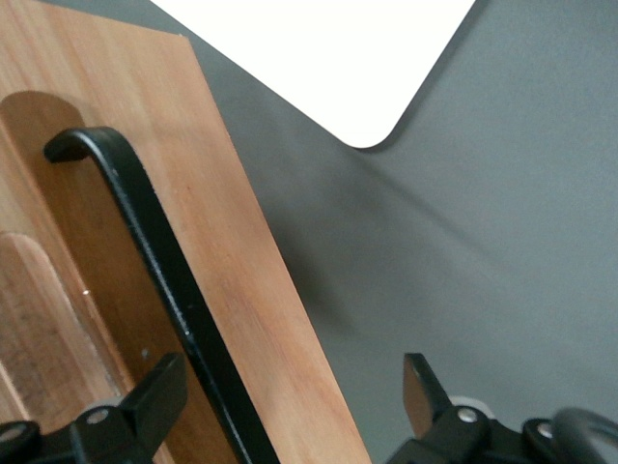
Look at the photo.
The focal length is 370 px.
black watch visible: N.
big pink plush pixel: No big pink plush in this image.
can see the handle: Y.
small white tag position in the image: No small white tag in this image.
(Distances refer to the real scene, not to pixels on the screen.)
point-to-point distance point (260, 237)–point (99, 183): 9.7 cm.
